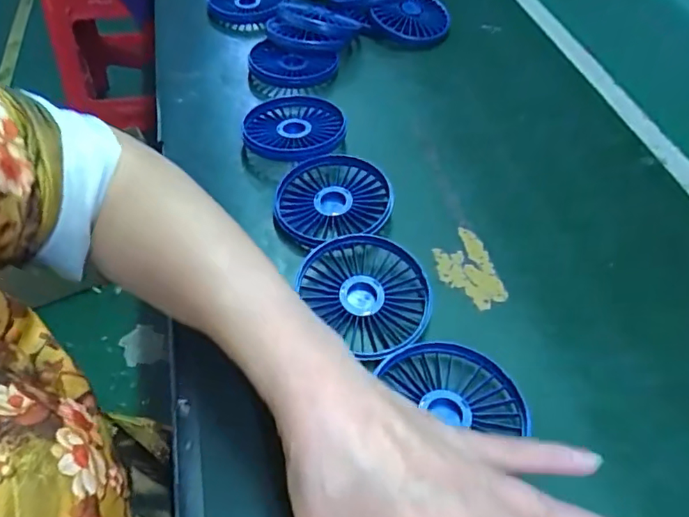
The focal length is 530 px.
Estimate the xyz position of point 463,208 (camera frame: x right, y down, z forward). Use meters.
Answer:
(0.093, -0.039, 0.420)

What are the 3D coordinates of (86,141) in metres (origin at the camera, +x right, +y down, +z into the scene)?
(-0.138, -0.062, 0.273)

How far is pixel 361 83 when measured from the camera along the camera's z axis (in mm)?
503

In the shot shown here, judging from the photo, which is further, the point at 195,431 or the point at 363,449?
the point at 195,431

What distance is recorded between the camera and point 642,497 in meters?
0.289

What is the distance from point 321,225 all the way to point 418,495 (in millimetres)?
228

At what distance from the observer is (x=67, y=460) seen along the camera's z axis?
188mm

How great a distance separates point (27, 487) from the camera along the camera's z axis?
0.173 metres

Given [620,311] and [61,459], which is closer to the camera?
[61,459]

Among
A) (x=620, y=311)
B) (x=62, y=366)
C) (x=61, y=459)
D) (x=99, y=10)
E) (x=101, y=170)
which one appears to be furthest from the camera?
(x=99, y=10)

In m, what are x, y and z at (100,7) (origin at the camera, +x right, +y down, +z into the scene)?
(-0.518, -0.534, 1.088)

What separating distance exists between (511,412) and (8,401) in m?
0.250

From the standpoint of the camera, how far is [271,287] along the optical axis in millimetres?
262

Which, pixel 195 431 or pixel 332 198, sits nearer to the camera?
pixel 195 431

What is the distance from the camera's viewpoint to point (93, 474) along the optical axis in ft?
0.646

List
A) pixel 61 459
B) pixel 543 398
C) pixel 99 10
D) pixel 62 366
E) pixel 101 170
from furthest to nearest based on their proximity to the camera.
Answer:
1. pixel 99 10
2. pixel 543 398
3. pixel 101 170
4. pixel 62 366
5. pixel 61 459

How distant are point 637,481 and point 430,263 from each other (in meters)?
0.176

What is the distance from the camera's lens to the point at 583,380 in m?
0.333

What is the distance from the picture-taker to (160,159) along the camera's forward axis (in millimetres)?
311

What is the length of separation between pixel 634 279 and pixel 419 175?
0.178 metres

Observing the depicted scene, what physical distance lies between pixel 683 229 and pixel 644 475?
21.1 centimetres

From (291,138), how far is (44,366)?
0.278 metres

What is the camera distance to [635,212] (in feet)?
1.445
